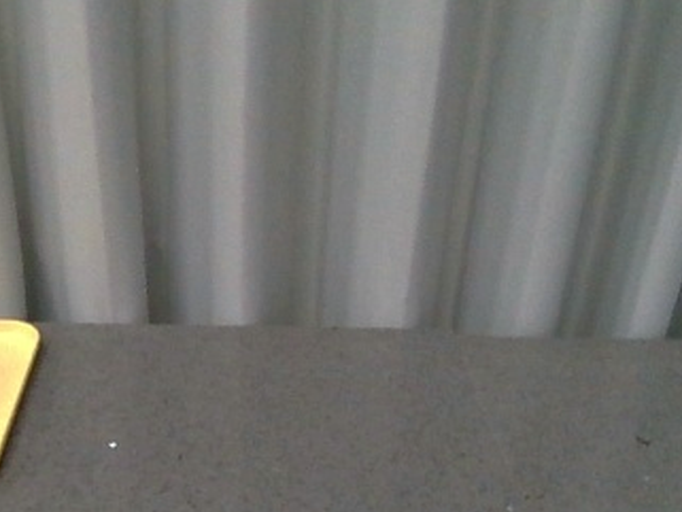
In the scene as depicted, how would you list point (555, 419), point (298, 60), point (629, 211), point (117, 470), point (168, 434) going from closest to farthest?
1. point (117, 470)
2. point (168, 434)
3. point (555, 419)
4. point (298, 60)
5. point (629, 211)

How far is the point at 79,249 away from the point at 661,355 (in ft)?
1.631

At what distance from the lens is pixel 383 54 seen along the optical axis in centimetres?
67.8

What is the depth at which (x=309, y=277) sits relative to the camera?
2.504 feet

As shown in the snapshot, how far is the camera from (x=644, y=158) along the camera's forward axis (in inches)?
29.05

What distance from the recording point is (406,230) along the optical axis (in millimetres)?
720

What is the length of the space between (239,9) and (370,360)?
11.52 inches

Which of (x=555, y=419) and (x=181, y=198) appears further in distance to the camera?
(x=181, y=198)

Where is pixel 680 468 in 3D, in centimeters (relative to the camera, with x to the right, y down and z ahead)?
(22.7, 14.4, 59.0)

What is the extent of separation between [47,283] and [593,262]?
18.85 inches

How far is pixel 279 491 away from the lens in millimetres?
529

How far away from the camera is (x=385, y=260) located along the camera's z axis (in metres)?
0.735

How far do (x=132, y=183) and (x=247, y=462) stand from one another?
0.879 ft

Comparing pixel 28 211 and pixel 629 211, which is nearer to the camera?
pixel 28 211

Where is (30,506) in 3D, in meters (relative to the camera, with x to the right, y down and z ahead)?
(-0.194, 0.156, 0.497)

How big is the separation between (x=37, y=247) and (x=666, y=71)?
52.7 cm

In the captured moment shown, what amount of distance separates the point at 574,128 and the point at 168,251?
0.345 metres

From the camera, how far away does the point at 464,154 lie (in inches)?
28.70

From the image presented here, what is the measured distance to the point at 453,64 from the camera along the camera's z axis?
682mm

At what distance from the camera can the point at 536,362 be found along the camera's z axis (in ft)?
2.361

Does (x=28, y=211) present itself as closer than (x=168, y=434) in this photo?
No

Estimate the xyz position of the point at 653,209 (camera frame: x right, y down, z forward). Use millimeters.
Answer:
(252, -35, 740)

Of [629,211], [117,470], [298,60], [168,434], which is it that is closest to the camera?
[117,470]
